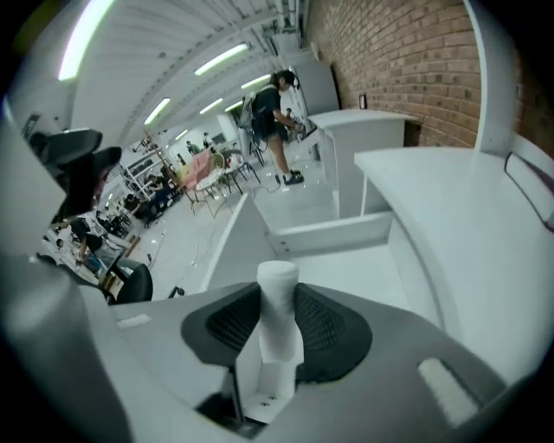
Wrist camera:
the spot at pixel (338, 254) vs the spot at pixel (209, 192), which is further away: For the spot at pixel (338, 254) versus the spot at pixel (209, 192), the deeper object is the spot at pixel (209, 192).
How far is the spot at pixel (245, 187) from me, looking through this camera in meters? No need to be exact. From the look of it, the spot at pixel (245, 187) is 2.1 m from the camera.
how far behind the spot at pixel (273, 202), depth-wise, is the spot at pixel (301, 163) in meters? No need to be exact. Relative to the spot at pixel (273, 202), the spot at pixel (301, 163) is further back by 0.6 m.
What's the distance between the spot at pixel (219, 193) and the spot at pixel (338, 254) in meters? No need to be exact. The real-world distance between the spot at pixel (219, 193) and the spot at pixel (338, 254) is approximately 2.5 m.
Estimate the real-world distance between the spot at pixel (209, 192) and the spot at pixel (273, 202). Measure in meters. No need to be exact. The Euclidean distance from the spot at pixel (209, 192) to the spot at pixel (273, 202) measures 1.7 m.
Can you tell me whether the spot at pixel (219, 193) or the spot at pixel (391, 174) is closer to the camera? Of the spot at pixel (219, 193) and the spot at pixel (391, 174), the shallower in depth is the spot at pixel (391, 174).
